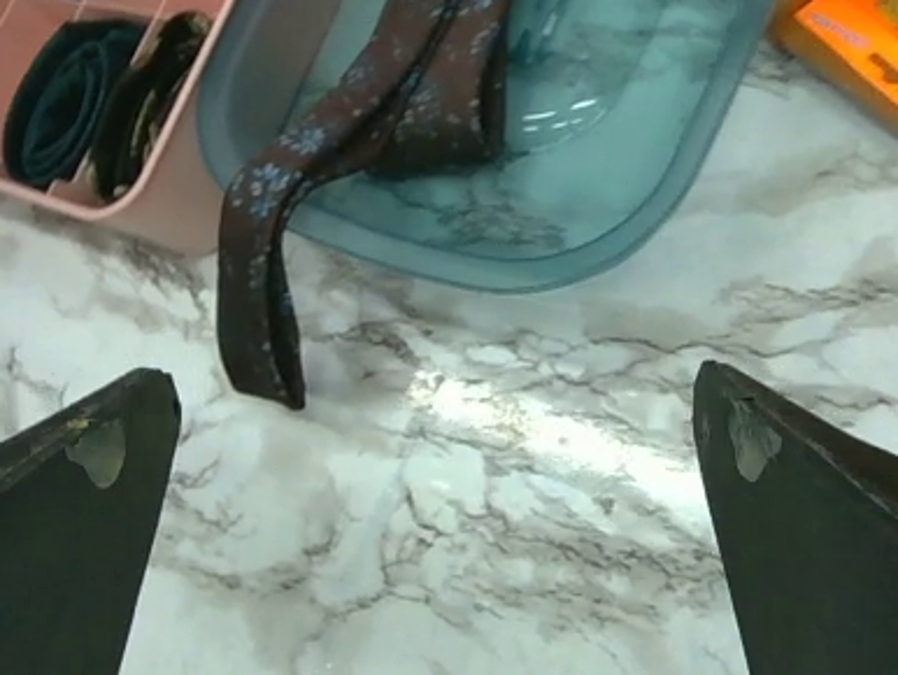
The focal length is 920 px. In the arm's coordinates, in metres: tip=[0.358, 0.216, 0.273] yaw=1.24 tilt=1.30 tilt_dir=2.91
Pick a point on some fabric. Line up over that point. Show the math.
Fabric: pixel (417, 108)
Spot straight below the gripper: (679, 550)
Error right in the picture ~ -0.097 m
Error up in the picture ~ 0.205 m
Picture right, in the arm's axes = (cos(yaw), sin(yaw)) = (cos(1.24), sin(1.24)) = (0.325, 0.946)
Picture up, in the arm's axes = (-sin(yaw), cos(yaw)) = (-0.946, 0.325)
Move = error right * picture right + error up * picture up = -0.097 * (0.325, 0.946) + 0.205 * (-0.946, 0.325) = (-0.225, -0.025) m
Goal = tip + move = (0.358, 0.216) + (-0.225, -0.025) = (0.133, 0.191) m
Length of the move = sqrt((-0.225)**2 + (-0.025)**2) = 0.226 m
Lined up to begin with (within 0.02 m)? 0.226 >= 0.02, so no
